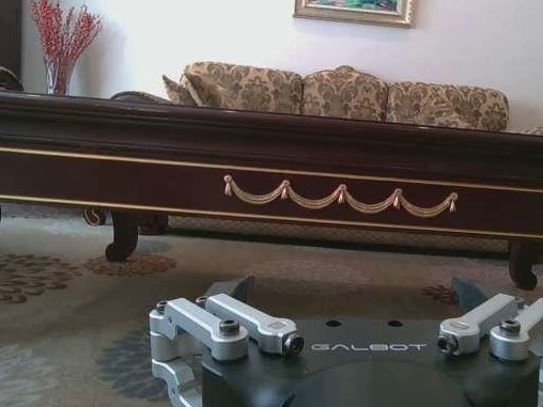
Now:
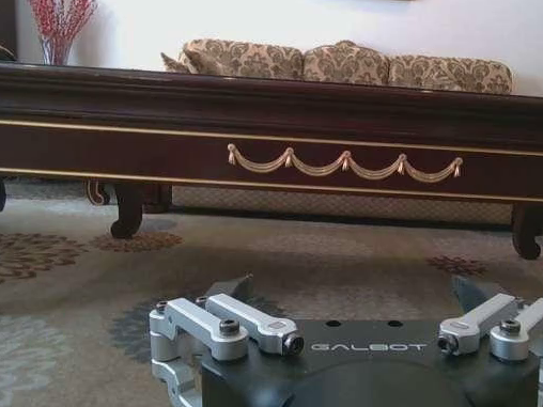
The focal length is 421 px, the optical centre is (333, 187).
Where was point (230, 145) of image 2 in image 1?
[226, 176]
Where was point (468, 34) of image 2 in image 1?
[466, 62]
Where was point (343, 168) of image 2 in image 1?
[339, 201]
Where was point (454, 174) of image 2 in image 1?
[450, 209]
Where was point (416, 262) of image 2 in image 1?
[411, 291]
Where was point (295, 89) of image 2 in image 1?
[293, 123]
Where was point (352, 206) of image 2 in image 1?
[348, 231]
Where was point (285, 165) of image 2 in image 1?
[281, 197]
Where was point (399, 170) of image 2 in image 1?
[394, 204]
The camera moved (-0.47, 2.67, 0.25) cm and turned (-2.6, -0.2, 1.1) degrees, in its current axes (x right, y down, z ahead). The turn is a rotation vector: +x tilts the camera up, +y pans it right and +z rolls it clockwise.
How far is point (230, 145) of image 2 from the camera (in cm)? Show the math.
Match in image 1: (226, 176)
Lens distortion: small
Without the rotation = (226, 176) rotated by (2.6, 0.2, -1.1) degrees = (227, 159)
Parallax in y = 159 - 145 = 14 px
Pixels from centre = 159 - 187 = -28 px
Depth = (focal length * move down - pixels from centre * move ahead) / parallax = (421 * 2.67 - (-28) * 0.25) / 14 = (1124.07 - (-7)) / 14 = 1131.07 / 14 = 80.8 cm
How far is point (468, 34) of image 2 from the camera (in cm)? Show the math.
Match in image 1: (466, 62)
Lens distortion: small
Without the rotation = (466, 62) rotated by (2.6, 0.2, -1.1) degrees = (467, 38)
Parallax in y = 38 - 34 = 4 px, too small to triangulate
Depth ~ 280.0 cm
